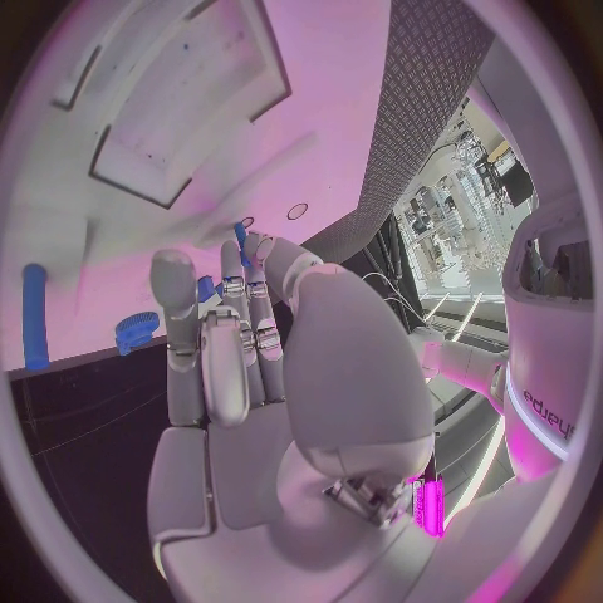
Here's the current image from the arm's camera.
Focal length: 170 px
Quick one: depth of the surface at 207,271? Answer: 0.169 m
how far between the surface at 275,131 and the surface at 421,334 Answer: 0.528 m
Please report the distance between the lens and the surface at 421,334. Answer: 0.413 m
distance from camera to the surface at 235,201? Answer: 0.106 m
In terms of depth, which comes first from the camera: the surface at 388,181 or the surface at 207,185? Answer: the surface at 207,185
